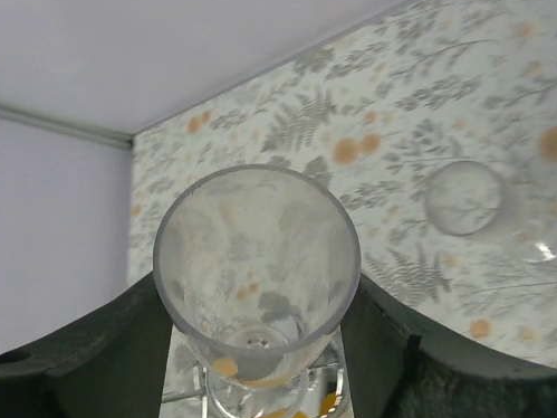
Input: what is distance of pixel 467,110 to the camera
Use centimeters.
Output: roughly 52.7 centimeters
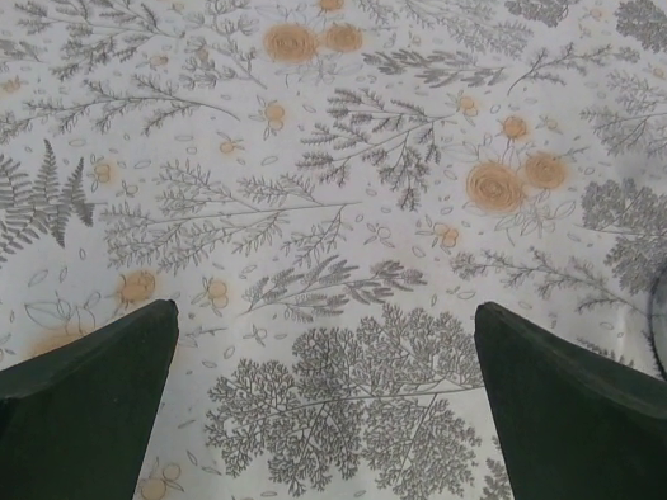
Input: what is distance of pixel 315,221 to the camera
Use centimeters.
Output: roughly 30.8 centimeters
